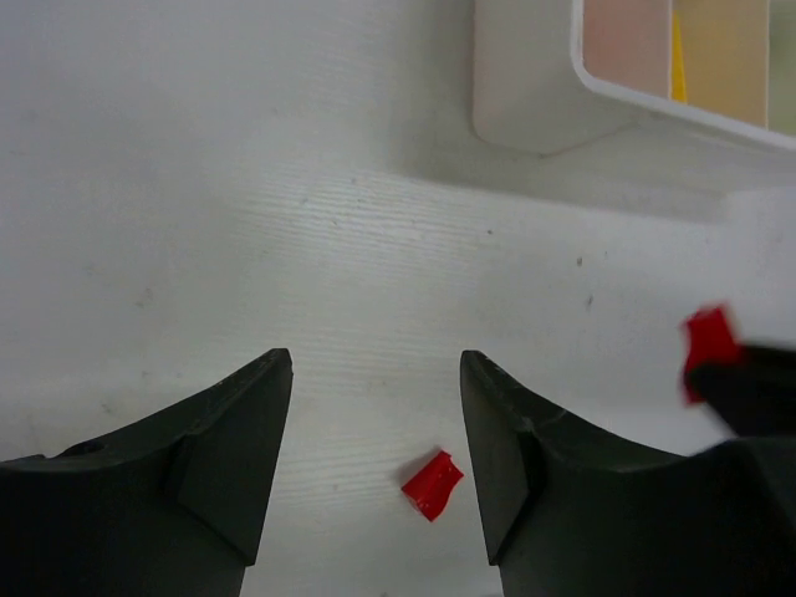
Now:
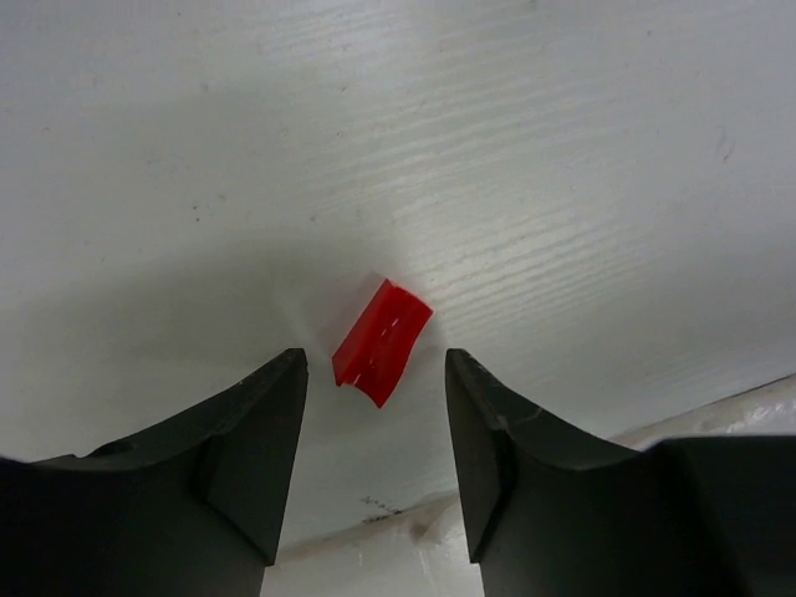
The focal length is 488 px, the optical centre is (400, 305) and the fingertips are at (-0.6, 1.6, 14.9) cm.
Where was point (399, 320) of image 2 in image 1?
[443, 474]
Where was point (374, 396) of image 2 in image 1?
[428, 515]
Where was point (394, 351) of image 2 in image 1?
[440, 491]
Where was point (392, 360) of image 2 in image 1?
[438, 495]
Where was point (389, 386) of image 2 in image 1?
[436, 511]
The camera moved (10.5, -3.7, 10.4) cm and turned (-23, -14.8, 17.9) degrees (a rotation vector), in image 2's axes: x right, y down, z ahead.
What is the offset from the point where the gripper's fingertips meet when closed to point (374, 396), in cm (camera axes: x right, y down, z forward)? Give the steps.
Same point in image 1: (428, 515)
Lens distortion: small
With the camera's turn undone = (428, 515) rotated by (23, 14.8, -17.9) degrees = (585, 278)
Shift in x = 585 - 374 = 211 px
Pixels from centre = 585 - 400 = 185 px
Depth = (focal length × move right - pixels from centre × move ahead) / shift = (488 × 10.5 - 185 × 10.4) / 211 = (5124 - 1924) / 211 = 3200 / 211 = 15.2 cm
Right of the camera = (x - centre x) × depth / focal length = (374 - 400) × 15.2 / 488 = -0.8 cm
Down from the camera = (y - centre y) × depth / focal length = (396 - 305) × 15.2 / 488 = 2.8 cm
Offset = (right, down, depth) - fingertips = (-0.8, 2.8, 15.2) - (-0.6, 1.6, 14.9) = (-0.2, 1.2, 0.3) cm
Would closing now pinch that exact spot? yes
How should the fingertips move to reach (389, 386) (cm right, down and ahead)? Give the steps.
Same point in image 1: (436, 511)
Lens distortion: small
With the camera's turn undone = (436, 511) rotated by (23, 14.8, -17.9) degrees = (592, 272)
Shift in x = 592 - 389 = 203 px
Pixels from centre = 592 - 400 = 192 px
Depth = (focal length × move right - pixels from centre × move ahead) / shift = (488 × 10.5 - 192 × 10.4) / 203 = (5124 - 1996.8) / 203 = 3127.2 / 203 = 15.4 cm
Right of the camera = (x - centre x) × depth / focal length = (389 - 400) × 15.4 / 488 = -0.3 cm
Down from the camera = (y - centre y) × depth / focal length = (386 - 305) × 15.4 / 488 = 2.6 cm
Offset = (right, down, depth) - fingertips = (-0.3, 2.6, 15.4) - (-0.6, 1.6, 14.9) = (0.3, 1.0, 0.5) cm
Would closing now pinch that exact spot? yes
